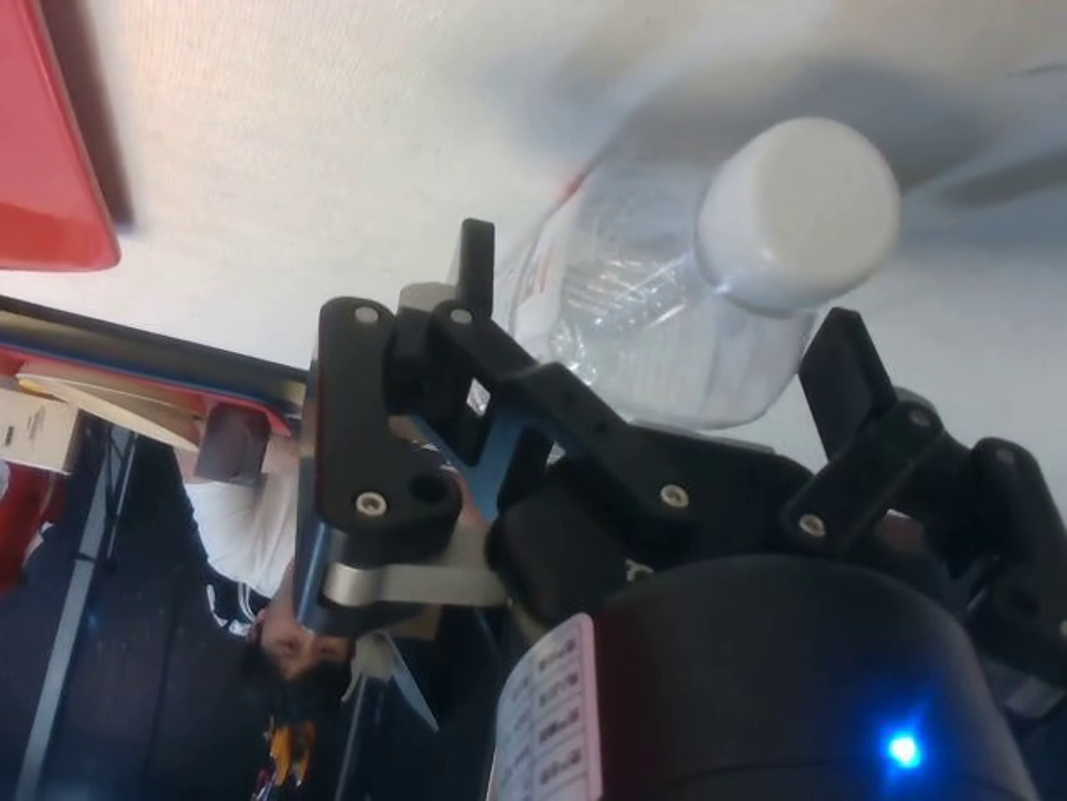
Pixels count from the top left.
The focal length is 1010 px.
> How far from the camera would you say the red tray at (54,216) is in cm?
39.9
